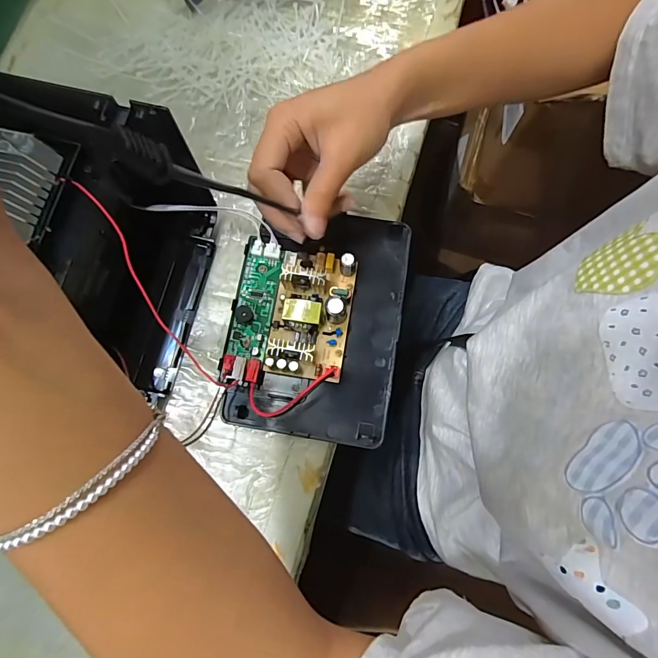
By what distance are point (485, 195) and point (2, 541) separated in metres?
0.72

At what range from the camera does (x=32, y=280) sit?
0.12 m

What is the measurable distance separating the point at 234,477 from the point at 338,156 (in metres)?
0.25

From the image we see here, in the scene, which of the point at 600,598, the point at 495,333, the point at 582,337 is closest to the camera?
the point at 600,598

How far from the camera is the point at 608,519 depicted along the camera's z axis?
184mm

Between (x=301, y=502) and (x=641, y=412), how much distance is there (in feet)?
0.76

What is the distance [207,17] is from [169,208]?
0.734 ft

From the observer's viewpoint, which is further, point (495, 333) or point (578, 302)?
point (495, 333)

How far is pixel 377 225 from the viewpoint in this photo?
0.35m

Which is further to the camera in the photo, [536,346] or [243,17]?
[243,17]

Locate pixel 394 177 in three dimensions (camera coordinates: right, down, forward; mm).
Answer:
(60, -139, 375)

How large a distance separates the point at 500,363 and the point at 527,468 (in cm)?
9.1

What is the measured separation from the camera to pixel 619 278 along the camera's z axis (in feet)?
0.79

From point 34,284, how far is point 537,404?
0.912ft

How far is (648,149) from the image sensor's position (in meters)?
0.30

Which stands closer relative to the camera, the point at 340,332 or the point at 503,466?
the point at 503,466

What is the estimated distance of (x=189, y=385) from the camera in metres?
0.34

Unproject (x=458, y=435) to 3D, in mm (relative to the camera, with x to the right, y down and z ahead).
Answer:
(127, 104, 399)

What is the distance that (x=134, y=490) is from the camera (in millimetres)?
132

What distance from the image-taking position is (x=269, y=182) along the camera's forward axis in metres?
0.26

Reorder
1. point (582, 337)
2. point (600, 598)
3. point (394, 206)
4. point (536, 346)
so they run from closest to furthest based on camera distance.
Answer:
point (600, 598) < point (582, 337) < point (536, 346) < point (394, 206)

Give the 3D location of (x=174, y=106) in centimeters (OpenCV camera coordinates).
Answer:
(-14.6, -21.1, 38.6)

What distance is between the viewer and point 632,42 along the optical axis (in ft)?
0.96
